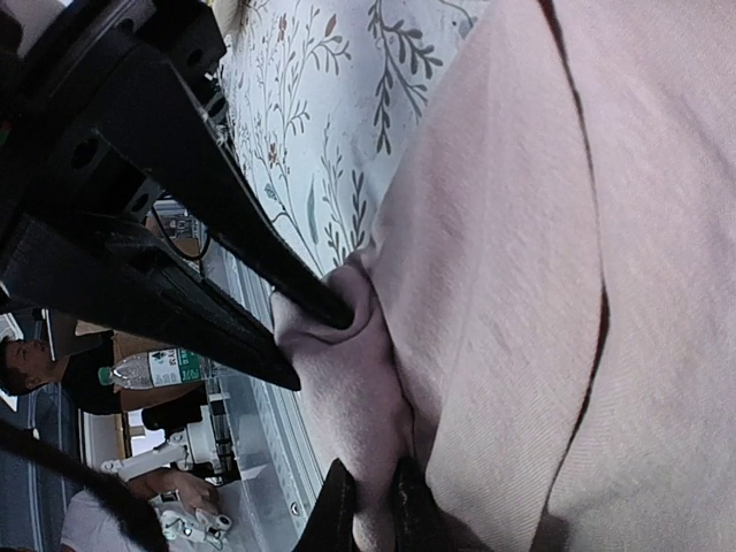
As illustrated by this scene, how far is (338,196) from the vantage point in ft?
0.451

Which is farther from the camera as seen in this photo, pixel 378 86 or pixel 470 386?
pixel 378 86

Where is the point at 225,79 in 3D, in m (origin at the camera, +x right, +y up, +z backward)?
(-0.168, 0.226, -0.399)

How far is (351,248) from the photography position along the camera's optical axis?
0.434 ft

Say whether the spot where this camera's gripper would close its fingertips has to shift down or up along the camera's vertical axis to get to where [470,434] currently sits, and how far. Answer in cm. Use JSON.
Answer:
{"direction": "up", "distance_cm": 2.4}

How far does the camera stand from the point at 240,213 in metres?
0.077

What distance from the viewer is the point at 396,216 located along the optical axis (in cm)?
9.6

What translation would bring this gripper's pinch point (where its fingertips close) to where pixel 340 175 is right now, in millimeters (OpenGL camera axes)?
(-11, 87, -41)

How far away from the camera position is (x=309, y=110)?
0.159 metres

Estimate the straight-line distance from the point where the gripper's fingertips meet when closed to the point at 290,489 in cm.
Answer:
18.9

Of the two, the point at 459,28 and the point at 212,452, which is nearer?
the point at 459,28

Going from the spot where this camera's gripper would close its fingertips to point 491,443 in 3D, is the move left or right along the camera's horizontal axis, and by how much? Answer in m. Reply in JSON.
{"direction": "right", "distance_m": 0.019}

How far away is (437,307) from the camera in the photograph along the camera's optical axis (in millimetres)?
82

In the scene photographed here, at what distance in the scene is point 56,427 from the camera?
207.9 centimetres

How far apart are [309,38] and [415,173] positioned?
4.54 inches

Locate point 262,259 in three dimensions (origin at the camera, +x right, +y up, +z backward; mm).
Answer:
(-23, 3, -83)

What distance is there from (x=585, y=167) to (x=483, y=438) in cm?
4.7

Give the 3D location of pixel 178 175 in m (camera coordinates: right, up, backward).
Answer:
(-0.037, 0.019, -0.069)

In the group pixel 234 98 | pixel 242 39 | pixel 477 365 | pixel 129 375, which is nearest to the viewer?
pixel 477 365

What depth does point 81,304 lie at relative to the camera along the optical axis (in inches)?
2.62

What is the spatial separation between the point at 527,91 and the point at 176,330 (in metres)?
0.083

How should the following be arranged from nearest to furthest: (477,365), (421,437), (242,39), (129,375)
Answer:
1. (477,365)
2. (421,437)
3. (242,39)
4. (129,375)

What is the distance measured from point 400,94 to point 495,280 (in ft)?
0.203

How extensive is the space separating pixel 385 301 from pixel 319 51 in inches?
4.55

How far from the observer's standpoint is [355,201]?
4.97 inches

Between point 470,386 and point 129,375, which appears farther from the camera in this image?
point 129,375
